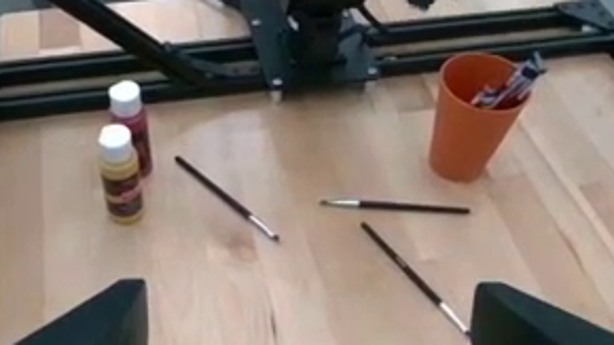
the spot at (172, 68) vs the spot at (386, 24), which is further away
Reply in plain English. Seen from the camera, of the spot at (172, 68) and the spot at (386, 24) the further one is the spot at (386, 24).
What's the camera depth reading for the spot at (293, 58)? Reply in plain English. From the look of it, the spot at (293, 58) is 0.759 m from the camera.
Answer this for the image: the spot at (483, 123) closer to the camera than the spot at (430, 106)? yes
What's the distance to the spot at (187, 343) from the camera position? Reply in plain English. Seen from the camera, the spot at (187, 343) lies at a depth of 0.546 m.
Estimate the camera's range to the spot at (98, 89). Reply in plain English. From the look of it, the spot at (98, 89) is 0.717 m from the camera.
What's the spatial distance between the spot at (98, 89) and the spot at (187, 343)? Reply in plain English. The 3D distance between the spot at (98, 89) and the spot at (187, 343) comes to 0.310 m.
